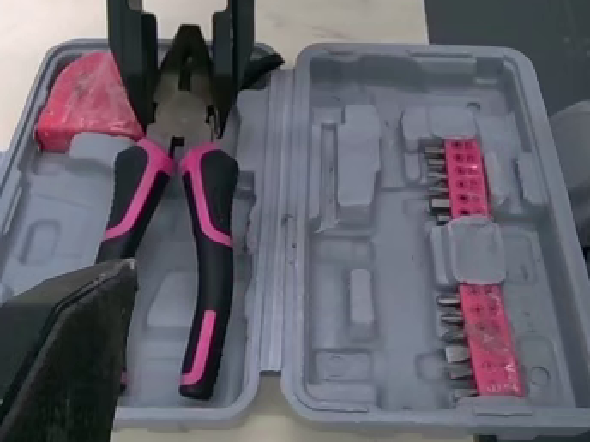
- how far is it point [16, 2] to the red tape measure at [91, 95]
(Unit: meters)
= 0.125
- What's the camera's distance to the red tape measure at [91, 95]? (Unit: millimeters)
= 323
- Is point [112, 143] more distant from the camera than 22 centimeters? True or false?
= True.
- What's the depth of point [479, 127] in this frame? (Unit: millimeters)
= 322
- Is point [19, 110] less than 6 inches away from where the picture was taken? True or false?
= False.
